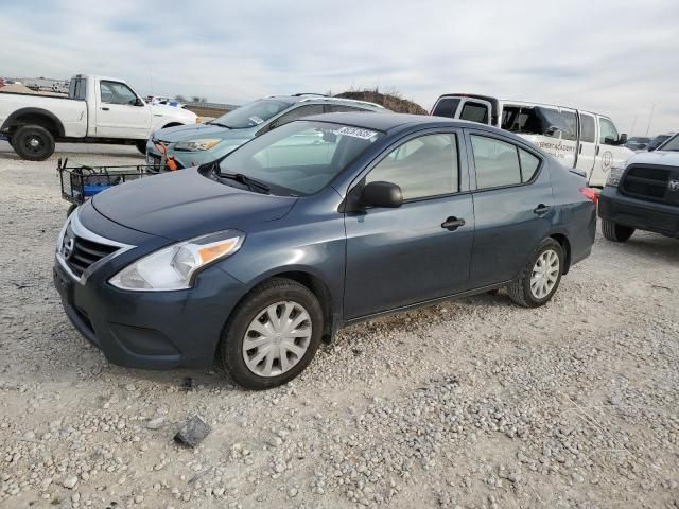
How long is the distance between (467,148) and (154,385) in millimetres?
2764

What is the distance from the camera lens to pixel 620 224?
7.50 m

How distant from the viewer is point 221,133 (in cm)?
795

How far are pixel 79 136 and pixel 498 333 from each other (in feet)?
36.1

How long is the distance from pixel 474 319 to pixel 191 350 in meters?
2.57

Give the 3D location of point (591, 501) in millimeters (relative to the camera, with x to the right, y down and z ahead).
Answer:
(1199, 1174, 2527)

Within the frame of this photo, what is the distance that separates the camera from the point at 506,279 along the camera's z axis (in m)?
4.48

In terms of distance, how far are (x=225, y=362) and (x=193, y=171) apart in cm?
179

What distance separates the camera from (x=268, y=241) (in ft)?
9.86

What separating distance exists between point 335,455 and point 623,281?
468 cm

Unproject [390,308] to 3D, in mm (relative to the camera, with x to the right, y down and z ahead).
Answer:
(358, 373, 3697)

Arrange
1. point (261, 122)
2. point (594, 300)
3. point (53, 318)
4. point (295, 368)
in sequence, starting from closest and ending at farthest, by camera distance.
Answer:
point (295, 368)
point (53, 318)
point (594, 300)
point (261, 122)

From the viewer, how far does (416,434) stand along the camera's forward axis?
115 inches

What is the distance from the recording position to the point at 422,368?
12.0 ft

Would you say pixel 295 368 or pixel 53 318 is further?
pixel 53 318

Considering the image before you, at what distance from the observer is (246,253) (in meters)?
2.92

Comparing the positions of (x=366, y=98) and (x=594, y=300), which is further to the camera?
(x=366, y=98)

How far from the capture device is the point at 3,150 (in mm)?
13414

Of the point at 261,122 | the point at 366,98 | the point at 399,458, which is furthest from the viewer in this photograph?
the point at 366,98

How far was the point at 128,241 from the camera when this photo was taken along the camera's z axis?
9.44ft

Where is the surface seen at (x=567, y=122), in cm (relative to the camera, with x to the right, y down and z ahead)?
(470, -273, 1096)

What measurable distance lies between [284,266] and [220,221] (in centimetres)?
45

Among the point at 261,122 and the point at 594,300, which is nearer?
the point at 594,300
